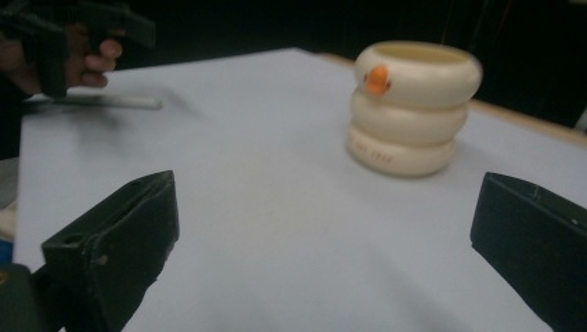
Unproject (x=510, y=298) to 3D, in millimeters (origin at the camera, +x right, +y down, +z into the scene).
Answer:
(125, 76, 172)

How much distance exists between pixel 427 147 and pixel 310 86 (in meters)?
0.257

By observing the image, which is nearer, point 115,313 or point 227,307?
point 115,313

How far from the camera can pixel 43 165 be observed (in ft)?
0.899

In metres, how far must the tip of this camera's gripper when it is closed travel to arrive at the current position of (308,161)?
0.177

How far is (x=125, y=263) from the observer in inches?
2.56

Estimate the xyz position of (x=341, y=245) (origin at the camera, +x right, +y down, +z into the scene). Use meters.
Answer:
(0.032, 0.054, 0.203)

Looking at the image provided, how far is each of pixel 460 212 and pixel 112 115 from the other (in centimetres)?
38.6

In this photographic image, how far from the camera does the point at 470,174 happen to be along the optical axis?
0.903ft

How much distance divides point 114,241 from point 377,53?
9.89 inches

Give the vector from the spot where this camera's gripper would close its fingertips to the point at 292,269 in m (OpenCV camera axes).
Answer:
(-0.009, 0.057, 0.073)

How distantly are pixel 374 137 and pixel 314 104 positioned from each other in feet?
0.525

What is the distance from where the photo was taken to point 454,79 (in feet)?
0.735

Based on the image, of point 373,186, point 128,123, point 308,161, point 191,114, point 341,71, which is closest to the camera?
point 373,186

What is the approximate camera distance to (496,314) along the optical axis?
163 mm

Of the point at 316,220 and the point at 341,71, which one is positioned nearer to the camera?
the point at 316,220

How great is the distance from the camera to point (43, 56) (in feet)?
0.780

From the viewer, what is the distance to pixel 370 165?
278mm

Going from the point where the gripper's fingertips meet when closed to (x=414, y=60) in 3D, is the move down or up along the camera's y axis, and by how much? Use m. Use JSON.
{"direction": "up", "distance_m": 0.109}

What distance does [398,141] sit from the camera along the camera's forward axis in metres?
0.254

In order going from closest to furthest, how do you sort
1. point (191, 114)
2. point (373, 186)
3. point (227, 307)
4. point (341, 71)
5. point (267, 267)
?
1. point (227, 307)
2. point (267, 267)
3. point (373, 186)
4. point (191, 114)
5. point (341, 71)

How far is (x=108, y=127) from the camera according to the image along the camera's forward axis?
33.9 centimetres

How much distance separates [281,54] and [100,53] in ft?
1.232

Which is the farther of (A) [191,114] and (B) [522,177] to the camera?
(A) [191,114]

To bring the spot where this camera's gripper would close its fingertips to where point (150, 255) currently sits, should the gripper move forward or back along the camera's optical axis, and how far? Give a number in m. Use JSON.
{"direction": "back", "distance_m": 0.038}

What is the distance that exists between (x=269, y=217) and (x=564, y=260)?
0.177 m

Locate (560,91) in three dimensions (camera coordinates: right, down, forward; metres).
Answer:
(1.069, -0.295, 1.197)
